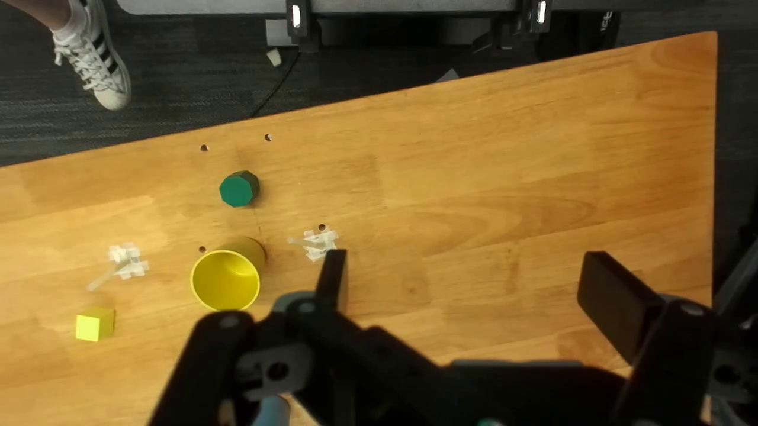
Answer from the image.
For the green block seen at column 240, row 187, the width is five centimetres.
The camera's distance to the green block seen at column 240, row 187 comes out to fifty-one centimetres.
The green block seen at column 240, row 187 lies at a distance from the yellow cup seen at column 225, row 277 of about thirteen centimetres.
From the viewpoint of this photo, the yellow cup is fifty-six centimetres away.
